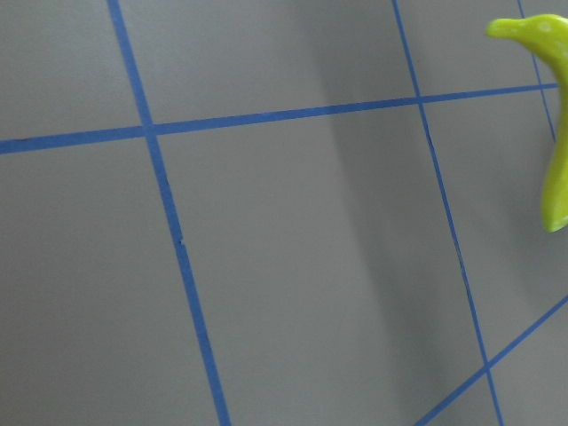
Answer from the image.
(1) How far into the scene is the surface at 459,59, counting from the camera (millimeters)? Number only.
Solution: 660
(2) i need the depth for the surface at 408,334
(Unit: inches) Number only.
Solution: 20.2
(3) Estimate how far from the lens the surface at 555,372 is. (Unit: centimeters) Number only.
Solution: 69.9
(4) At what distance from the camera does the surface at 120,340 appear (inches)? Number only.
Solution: 12.9
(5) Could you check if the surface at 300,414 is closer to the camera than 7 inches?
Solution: no
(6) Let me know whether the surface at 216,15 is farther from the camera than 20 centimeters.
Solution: yes
